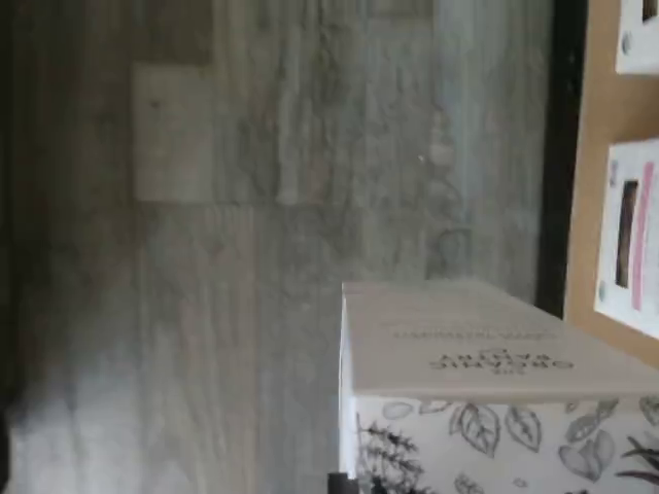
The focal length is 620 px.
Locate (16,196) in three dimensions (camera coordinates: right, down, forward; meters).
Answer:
(-0.256, -0.050, 0.498)

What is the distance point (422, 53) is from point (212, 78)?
0.169 m

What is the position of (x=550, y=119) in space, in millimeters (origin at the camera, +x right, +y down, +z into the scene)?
(173, -113, 510)

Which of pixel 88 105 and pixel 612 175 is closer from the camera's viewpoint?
pixel 612 175

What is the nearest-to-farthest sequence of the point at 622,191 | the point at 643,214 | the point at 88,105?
1. the point at 643,214
2. the point at 622,191
3. the point at 88,105

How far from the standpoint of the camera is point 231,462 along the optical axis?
536 millimetres

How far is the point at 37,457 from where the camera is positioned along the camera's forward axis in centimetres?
52.7

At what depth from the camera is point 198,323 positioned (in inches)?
20.42

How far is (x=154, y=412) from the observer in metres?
0.526

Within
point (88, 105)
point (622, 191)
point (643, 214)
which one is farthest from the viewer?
point (88, 105)

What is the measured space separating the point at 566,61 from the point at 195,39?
0.948 ft

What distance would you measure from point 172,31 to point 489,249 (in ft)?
1.020

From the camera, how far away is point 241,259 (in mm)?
514

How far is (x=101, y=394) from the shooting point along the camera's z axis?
522 mm

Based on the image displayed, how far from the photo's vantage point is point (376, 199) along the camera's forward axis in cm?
51.4

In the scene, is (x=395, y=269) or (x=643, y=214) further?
(x=395, y=269)

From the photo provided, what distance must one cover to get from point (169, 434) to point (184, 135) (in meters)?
0.251

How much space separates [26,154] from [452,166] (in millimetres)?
342

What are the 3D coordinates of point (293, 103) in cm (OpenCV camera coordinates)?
(-3.6, -12.5, 50.1)

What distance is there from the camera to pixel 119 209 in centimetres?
50.3

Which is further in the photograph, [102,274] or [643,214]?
[102,274]

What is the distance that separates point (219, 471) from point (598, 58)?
0.443m

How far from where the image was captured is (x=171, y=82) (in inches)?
19.44
